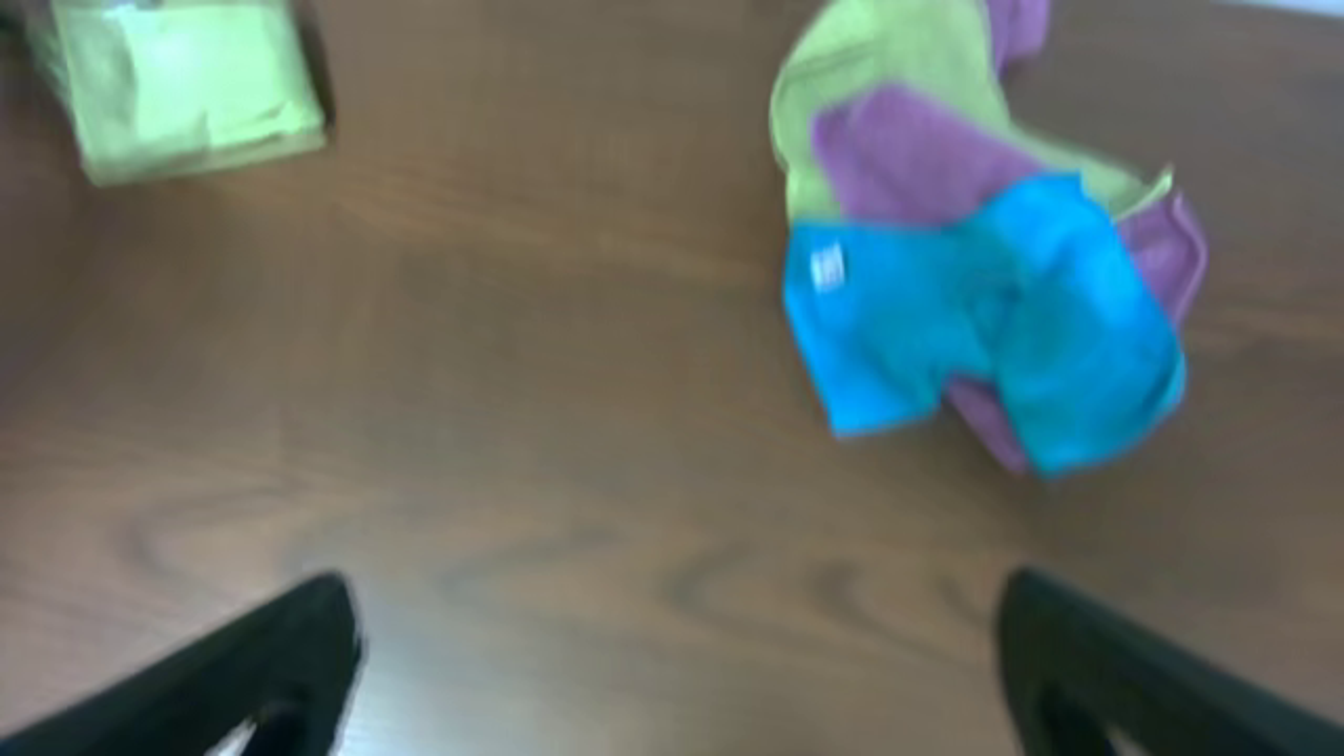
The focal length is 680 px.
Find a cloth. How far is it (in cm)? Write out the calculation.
Pixel: (1000, 297)
Edges: (811, 370), (1155, 304)
Apparent span = √((1155 − 811)² + (370 − 304)²) = 350 px
Actual span ≈ 24.5 cm
Depth = focal length × actual span ÷ apparent span = 680 × 24.5 ÷ 350 = 47.6 cm
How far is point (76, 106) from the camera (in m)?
0.431
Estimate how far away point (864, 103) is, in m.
0.483
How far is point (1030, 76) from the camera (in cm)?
56.1
